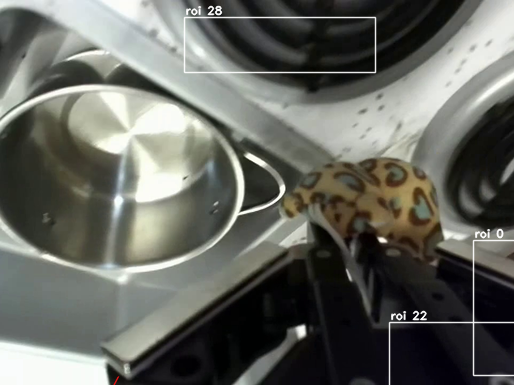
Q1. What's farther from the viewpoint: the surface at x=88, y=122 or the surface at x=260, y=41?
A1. The surface at x=88, y=122

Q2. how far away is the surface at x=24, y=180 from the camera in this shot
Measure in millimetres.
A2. About 228 mm

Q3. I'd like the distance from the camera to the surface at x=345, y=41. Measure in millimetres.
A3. About 157 mm

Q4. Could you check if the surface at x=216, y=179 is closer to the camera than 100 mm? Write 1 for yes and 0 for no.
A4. 0

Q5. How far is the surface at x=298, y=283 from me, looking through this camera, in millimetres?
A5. About 128 mm

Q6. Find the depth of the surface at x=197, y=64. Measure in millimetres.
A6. About 159 mm

